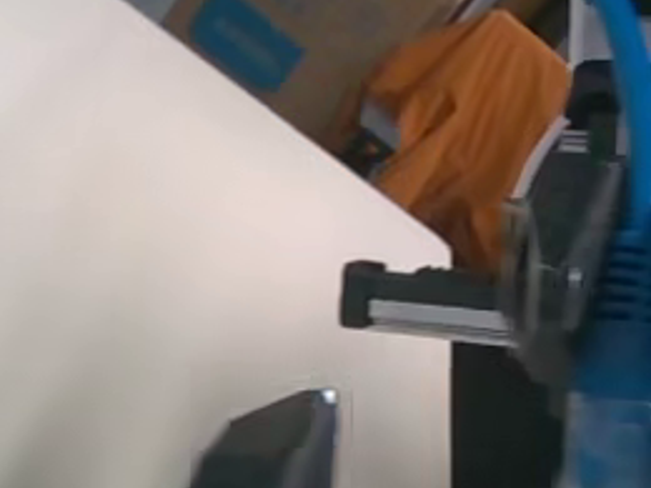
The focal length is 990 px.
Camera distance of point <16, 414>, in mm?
265 millimeters.
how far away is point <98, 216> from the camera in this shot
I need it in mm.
367 millimeters.
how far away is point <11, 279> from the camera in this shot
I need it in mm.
308 millimeters.
